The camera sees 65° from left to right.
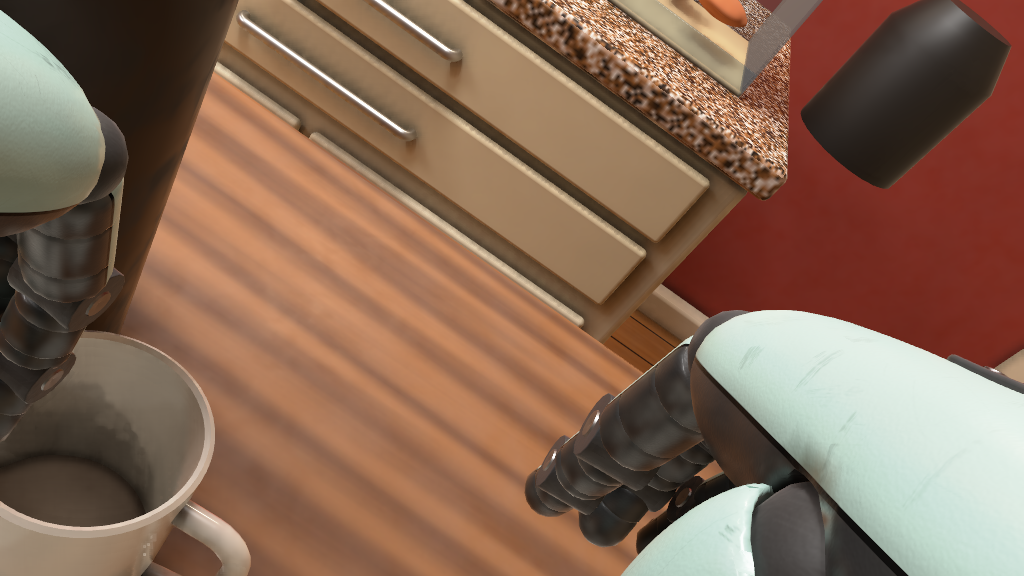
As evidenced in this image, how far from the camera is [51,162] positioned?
11.5cm

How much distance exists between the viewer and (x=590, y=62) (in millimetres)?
1015

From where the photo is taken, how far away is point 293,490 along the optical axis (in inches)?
17.18

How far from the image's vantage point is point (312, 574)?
41.1 centimetres

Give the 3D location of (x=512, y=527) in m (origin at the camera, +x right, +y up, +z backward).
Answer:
(0.000, -0.148, -0.497)

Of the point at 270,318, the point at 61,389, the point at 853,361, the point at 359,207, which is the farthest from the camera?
the point at 359,207

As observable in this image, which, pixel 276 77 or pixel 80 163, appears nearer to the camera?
pixel 80 163

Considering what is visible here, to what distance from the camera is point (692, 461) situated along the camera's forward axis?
0.635ft

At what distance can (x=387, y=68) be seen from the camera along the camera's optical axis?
110.8 centimetres

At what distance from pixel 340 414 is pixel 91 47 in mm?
289

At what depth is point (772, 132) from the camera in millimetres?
1105

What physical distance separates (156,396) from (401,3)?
81.4cm

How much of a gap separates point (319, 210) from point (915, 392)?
1.800 ft

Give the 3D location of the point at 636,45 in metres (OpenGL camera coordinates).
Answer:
(0.162, 0.316, -1.049)

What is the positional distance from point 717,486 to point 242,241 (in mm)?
419

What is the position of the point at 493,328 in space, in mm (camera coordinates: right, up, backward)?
(-14, -31, -611)

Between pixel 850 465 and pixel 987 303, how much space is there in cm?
240.1

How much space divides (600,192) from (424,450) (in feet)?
2.21

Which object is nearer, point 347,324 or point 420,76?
point 347,324

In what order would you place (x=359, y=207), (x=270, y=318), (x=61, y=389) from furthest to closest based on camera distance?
(x=359, y=207) > (x=270, y=318) > (x=61, y=389)

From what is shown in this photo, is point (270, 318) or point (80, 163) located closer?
point (80, 163)

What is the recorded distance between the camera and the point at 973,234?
6.748 feet

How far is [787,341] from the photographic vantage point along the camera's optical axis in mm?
109
